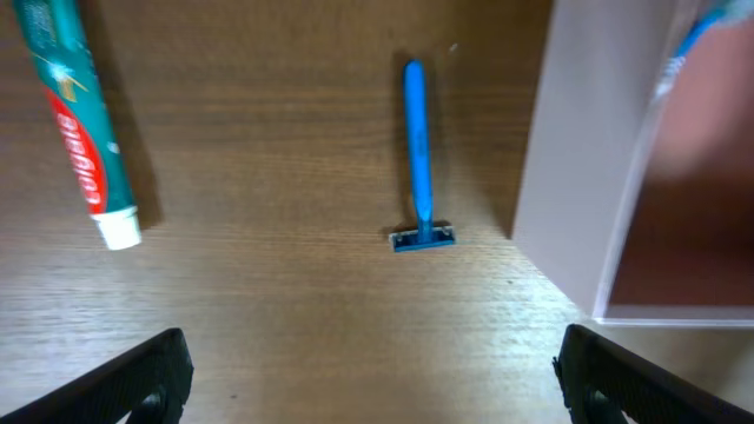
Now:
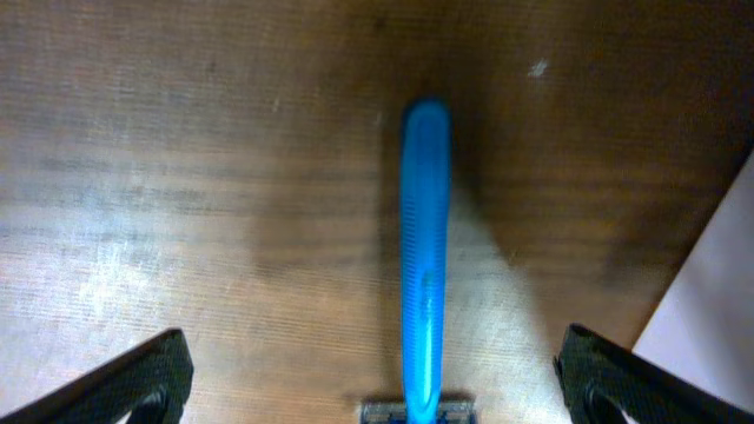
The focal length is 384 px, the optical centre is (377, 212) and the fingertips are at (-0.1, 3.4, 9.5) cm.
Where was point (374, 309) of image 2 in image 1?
[394, 171]
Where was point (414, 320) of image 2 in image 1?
[415, 158]
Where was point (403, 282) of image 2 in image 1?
[409, 142]
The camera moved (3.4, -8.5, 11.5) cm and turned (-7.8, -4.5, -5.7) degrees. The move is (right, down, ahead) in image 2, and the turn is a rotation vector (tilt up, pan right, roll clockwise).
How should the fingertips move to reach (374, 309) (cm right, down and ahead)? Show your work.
Match in image 1: (394, 171)
Lens distortion: small
With the camera's turn undone = (394, 171) rotated by (7.8, 4.5, 5.7) degrees = (432, 120)
Parallax in y = 120 - 309 = -189 px
Pixels from centre = 120 - 212 = -92 px
Depth = (focal length · move down - pixels from centre · move ahead) / parallax = (384 · (-8.5) - (-92) · 11.5) / (-189) = (-3264 - (-1058)) / (-189) = -2206 / (-189) = 11.7 cm
Right of the camera = (x - centre x) · depth / focal length = (374 - 377) · 11.7 / 384 = -0.1 cm
Down from the camera = (y - centre y) · depth / focal length = (309 - 212) · 11.7 / 384 = 3.0 cm
From the fingertips = (right, down, depth) - fingertips = (-0.1, 3.0, 11.7) - (-0.1, 3.4, 9.5) = (0.0, -0.4, 2.2) cm
Would closing now pinch that exact spot? no
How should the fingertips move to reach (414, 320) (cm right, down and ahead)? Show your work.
Match in image 1: (415, 158)
Lens distortion: small
With the camera's turn undone = (415, 158) rotated by (7.8, 4.5, 5.7) degrees = (455, 108)
Parallax in y = 108 - 320 = -212 px
Pixels from centre = 108 - 212 = -104 px
Depth = (focal length · move down - pixels from centre · move ahead) / parallax = (384 · (-8.5) - (-104) · 11.5) / (-212) = (-3264 - (-1196)) / (-212) = -2068 / (-212) = 9.8 cm
Right of the camera = (x - centre x) · depth / focal length = (414 - 377) · 9.8 / 384 = 0.9 cm
Down from the camera = (y - centre y) · depth / focal length = (320 - 212) · 9.8 / 384 = 2.8 cm
From the fingertips = (right, down, depth) - fingertips = (0.9, 2.8, 9.8) - (-0.1, 3.4, 9.5) = (1.0, -0.6, 0.3) cm
Would closing now pinch that exact spot? yes
